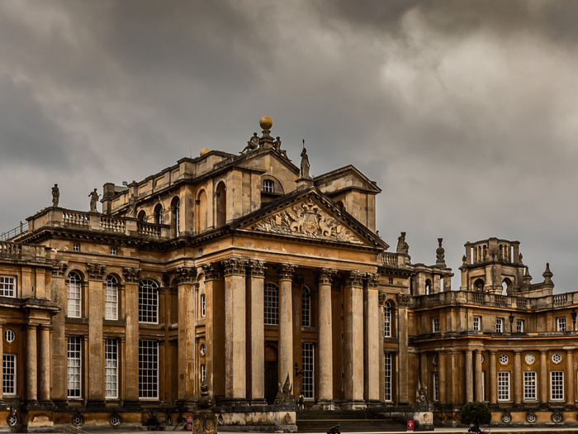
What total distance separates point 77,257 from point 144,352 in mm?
7344

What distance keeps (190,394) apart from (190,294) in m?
5.91

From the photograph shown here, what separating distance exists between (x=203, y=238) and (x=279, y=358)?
329 inches

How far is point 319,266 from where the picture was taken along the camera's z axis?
2239 inches

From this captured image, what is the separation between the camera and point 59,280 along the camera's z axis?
173ft

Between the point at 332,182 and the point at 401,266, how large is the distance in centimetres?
889

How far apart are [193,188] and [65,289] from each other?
10.5 m

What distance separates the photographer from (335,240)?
189 ft

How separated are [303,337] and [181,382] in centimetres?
805

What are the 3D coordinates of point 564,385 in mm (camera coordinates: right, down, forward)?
(21055, 12899, 71913)

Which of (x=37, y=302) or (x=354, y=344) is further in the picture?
(x=354, y=344)

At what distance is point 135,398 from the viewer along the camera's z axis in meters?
55.0

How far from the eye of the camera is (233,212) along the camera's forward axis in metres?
55.2

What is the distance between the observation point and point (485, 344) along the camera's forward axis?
2838 inches

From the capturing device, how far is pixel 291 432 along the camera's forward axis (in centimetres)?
4671

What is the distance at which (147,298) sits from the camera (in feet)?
189

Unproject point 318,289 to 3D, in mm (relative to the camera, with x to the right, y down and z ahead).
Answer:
(1797, 4482, 58136)

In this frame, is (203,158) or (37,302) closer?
(37,302)

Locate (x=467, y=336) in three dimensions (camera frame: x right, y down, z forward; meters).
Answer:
(13.47, 9.05, 71.15)

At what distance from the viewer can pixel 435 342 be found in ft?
241
